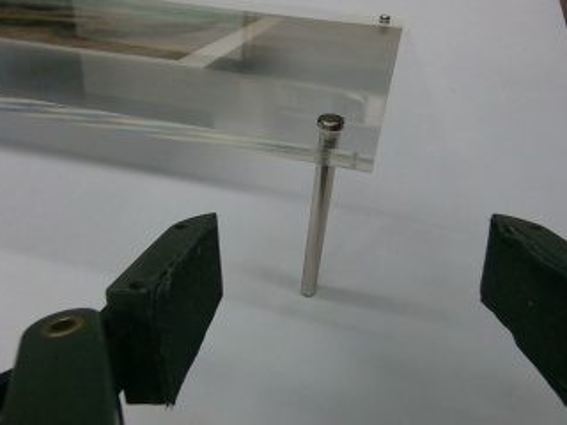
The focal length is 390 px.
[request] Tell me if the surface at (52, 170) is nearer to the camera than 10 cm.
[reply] no
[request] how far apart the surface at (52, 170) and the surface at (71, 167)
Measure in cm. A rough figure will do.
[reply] 1 cm
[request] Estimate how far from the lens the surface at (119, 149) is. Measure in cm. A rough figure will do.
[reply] 21 cm
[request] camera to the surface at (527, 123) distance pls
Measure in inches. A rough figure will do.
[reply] 8 in
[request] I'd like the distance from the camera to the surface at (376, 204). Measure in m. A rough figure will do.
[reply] 0.18 m
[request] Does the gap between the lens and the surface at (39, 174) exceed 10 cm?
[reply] yes
